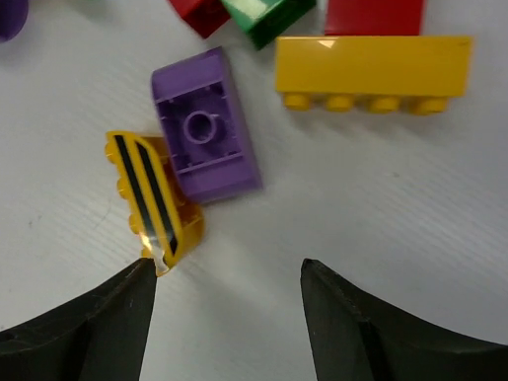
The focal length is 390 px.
how much further does the gripper need to advance to be level with the purple brick at (205, 140) -> Looks like 42 millimeters.
How far does the TCP still need to travel forward to reach the level of the yellow striped brick at (154, 199)? -> Something like 25 millimeters.
Relative to my gripper, is the yellow striped brick at (154, 199) on the left or the right? -> Should be left.
Would the tool's pointing direction hit within 14 millimeters of the purple brick at (205, 140)? -> nope
